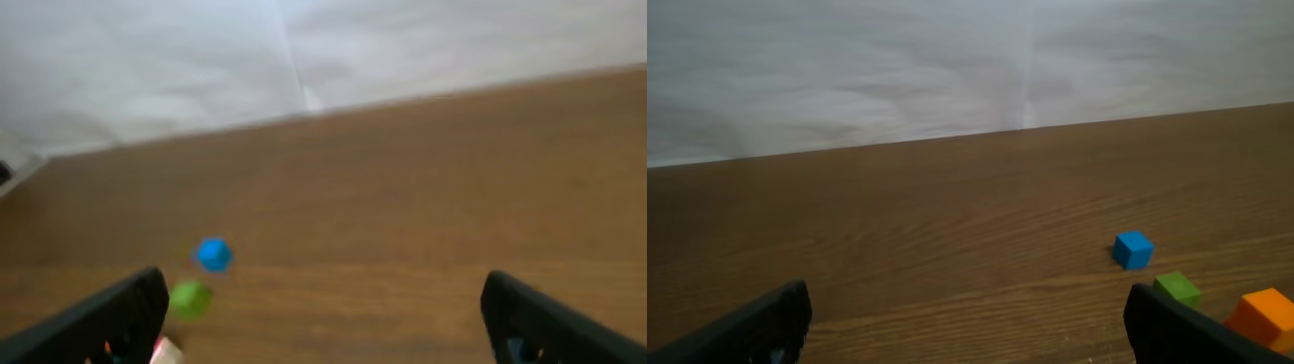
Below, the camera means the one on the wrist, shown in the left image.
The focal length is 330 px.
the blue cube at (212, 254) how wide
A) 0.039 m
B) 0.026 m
A)
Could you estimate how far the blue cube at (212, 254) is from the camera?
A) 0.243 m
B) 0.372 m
B)
